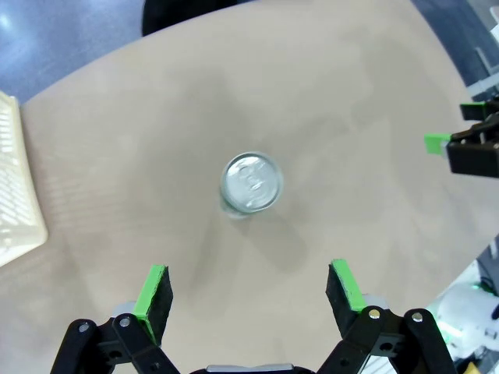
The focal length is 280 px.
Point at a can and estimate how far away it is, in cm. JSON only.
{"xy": [252, 177], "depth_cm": 24.3}
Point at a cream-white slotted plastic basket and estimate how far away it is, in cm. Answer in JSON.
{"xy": [23, 230], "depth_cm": 27.9}
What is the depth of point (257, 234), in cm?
37.0
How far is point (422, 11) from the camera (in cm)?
153.2
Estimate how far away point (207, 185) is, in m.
0.37
